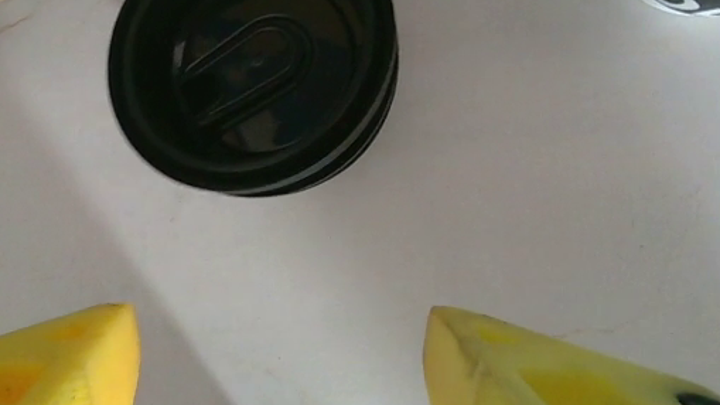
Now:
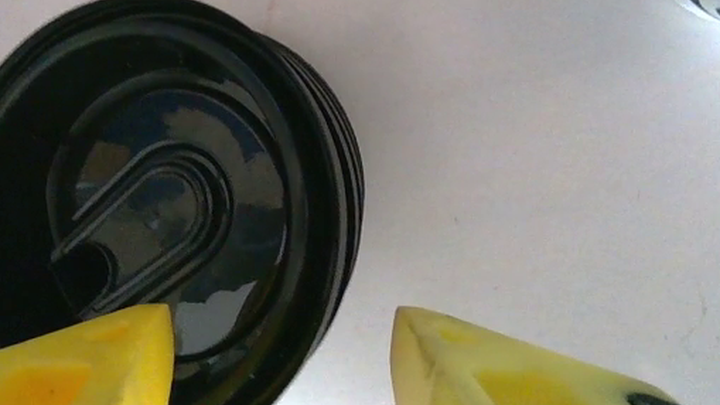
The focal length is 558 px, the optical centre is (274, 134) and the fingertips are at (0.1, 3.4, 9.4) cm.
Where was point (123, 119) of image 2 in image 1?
out of view
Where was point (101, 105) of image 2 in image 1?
out of view
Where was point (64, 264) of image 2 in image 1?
[188, 85]
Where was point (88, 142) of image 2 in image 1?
[213, 12]
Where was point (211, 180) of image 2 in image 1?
[303, 40]
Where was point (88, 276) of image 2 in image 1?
[204, 94]
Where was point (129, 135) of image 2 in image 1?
[246, 9]
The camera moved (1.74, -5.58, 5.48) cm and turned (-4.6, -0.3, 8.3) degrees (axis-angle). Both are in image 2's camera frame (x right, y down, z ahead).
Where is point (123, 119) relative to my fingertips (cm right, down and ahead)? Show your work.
Match in image 1: out of view, so can't triangulate
Estimated depth ≈ 12.5 cm
Right of the camera = (x − centre x) × depth / focal length = (123 − 274) × 12.5 / 558 = -3.4 cm
Down from the camera = (y − centre y) × depth / focal length = (119 − 134) × 12.5 / 558 = -0.3 cm
Offset = (right, down, depth) − fingertips = (-3.4, -0.3, 12.5) − (0.1, 3.4, 9.4) = (-3.5, -3.7, 3.1) cm
Between the fingers? no
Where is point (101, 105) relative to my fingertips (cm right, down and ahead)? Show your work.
Match in image 1: out of view, so can't triangulate
Estimated depth ≈ 12.9 cm
Right of the camera = (x − centre x) × depth / focal length = (101 − 274) × 12.9 / 558 = -4.0 cm
Down from the camera = (y − centre y) × depth / focal length = (105 − 134) × 12.9 / 558 = -0.7 cm
Offset = (right, down, depth) − fingertips = (-4.0, -0.7, 12.9) − (0.1, 3.4, 9.4) = (-4.1, -4.1, 3.5) cm
Between the fingers? no
